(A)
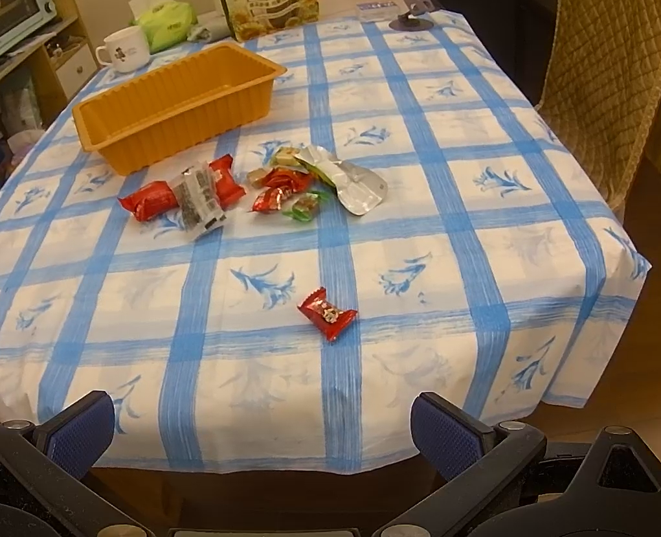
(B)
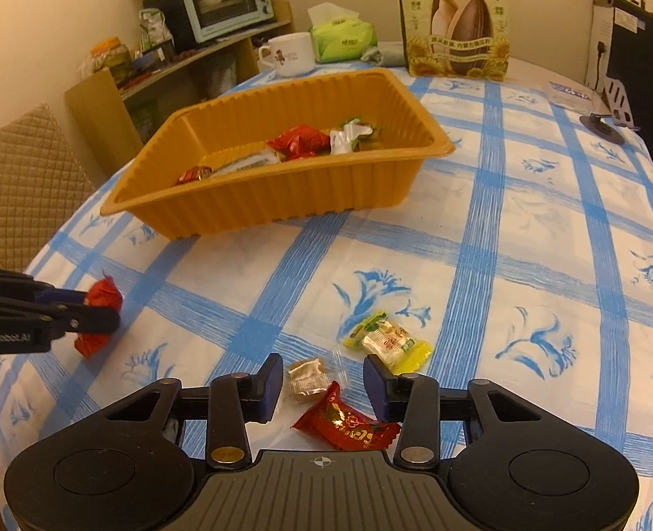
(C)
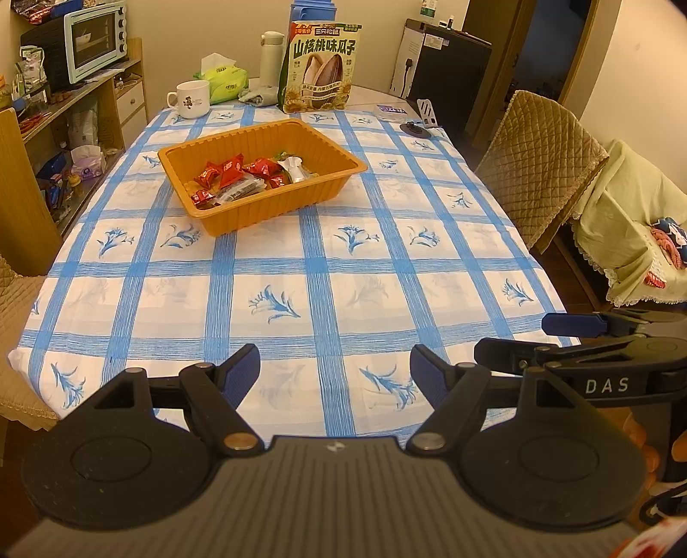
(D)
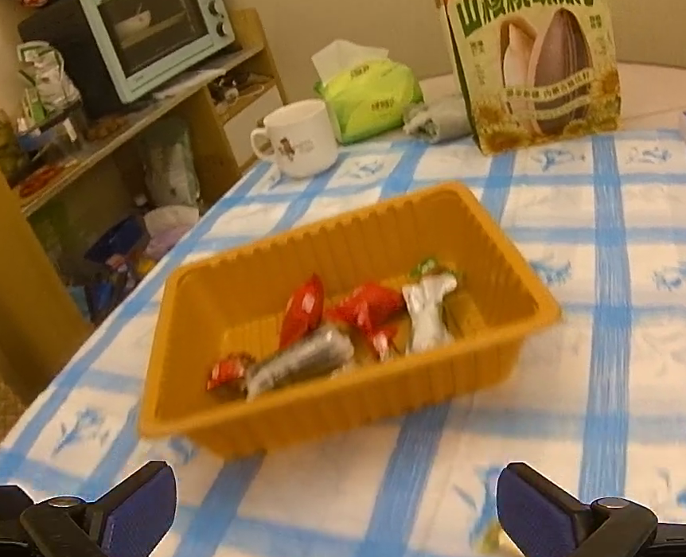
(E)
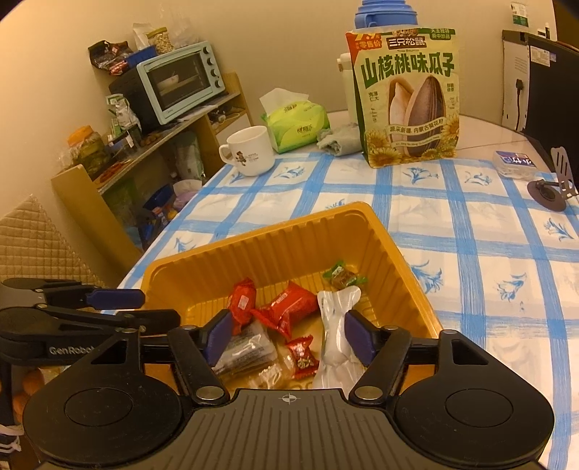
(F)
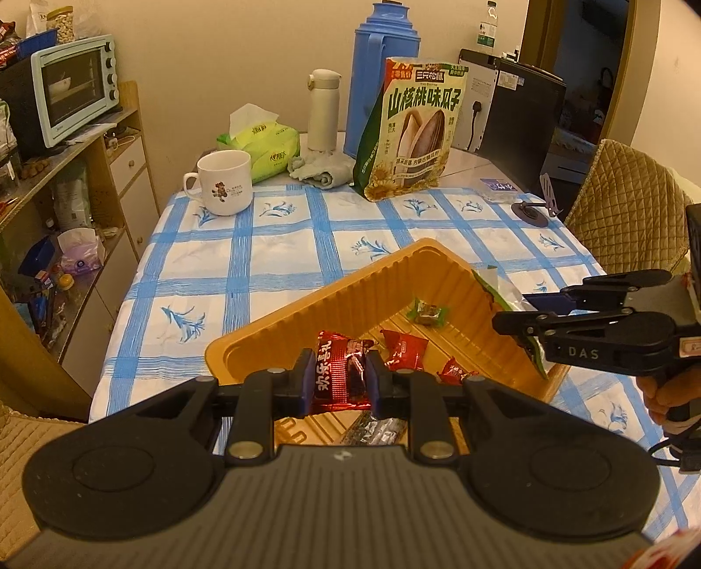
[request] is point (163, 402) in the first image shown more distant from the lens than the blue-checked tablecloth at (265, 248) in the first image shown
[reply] no
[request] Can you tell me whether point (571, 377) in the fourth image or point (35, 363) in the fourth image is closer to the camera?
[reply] Checking point (571, 377) in the fourth image against point (35, 363) in the fourth image, the one with less depth is point (571, 377) in the fourth image.
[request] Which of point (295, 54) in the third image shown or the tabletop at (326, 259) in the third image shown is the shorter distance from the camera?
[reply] In the depth comparison of point (295, 54) in the third image shown and the tabletop at (326, 259) in the third image shown, the closer one is the tabletop at (326, 259) in the third image shown.
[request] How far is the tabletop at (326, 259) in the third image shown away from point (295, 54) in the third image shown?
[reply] The distance of the tabletop at (326, 259) in the third image shown from point (295, 54) in the third image shown is about 21 inches.
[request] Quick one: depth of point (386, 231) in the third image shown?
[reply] Seen from the camera, point (386, 231) in the third image shown lies at a depth of 19 inches.
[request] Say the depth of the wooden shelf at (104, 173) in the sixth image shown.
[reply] The wooden shelf at (104, 173) in the sixth image shown has a depth from the camera of 31 inches.
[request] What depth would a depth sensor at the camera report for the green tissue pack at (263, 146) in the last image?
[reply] The range from the camera to the green tissue pack at (263, 146) in the last image is 21 inches.
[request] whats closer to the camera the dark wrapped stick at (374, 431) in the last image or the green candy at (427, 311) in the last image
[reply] Of the dark wrapped stick at (374, 431) in the last image and the green candy at (427, 311) in the last image, the lower depth value goes to the dark wrapped stick.
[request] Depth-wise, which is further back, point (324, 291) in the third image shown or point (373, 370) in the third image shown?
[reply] Between point (324, 291) in the third image shown and point (373, 370) in the third image shown, the one lying at greater depth is point (324, 291) in the third image shown.
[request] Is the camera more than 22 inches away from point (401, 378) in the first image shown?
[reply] no
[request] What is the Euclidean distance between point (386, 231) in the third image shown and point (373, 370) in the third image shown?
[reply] The distance of point (386, 231) in the third image shown from point (373, 370) in the third image shown is about 9 inches.
